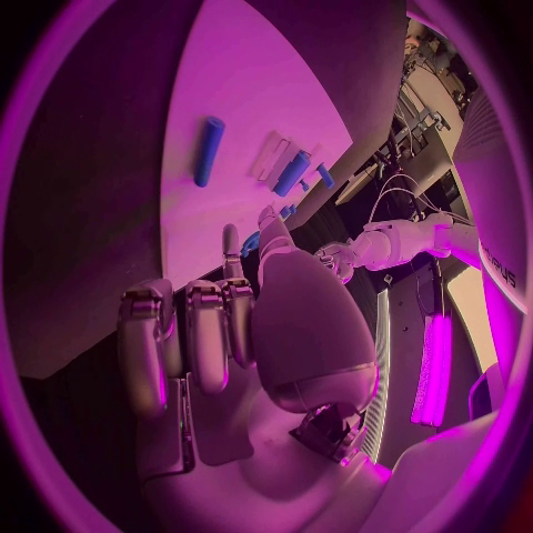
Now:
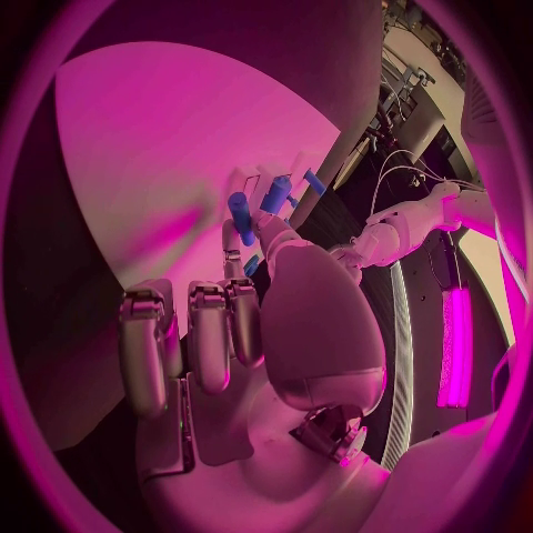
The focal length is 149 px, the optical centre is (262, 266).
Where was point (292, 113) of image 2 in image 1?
[321, 107]
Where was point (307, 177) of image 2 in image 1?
[320, 169]
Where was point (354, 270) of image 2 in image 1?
[347, 268]
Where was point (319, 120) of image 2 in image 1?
[338, 122]
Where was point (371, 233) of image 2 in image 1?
[366, 236]
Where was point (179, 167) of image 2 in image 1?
[243, 103]
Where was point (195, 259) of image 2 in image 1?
[220, 197]
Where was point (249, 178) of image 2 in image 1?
[283, 140]
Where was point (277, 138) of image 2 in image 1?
[306, 121]
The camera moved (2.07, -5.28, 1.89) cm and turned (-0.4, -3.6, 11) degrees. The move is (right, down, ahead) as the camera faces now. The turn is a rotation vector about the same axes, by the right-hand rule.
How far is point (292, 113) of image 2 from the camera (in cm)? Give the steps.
Same point in image 1: (321, 107)
Lens distortion: too large to triangulate
Depth ≈ 11.2 cm
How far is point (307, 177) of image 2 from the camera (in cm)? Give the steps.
Same point in image 1: (320, 169)
Lens distortion: too large to triangulate
Depth ≈ 22.9 cm
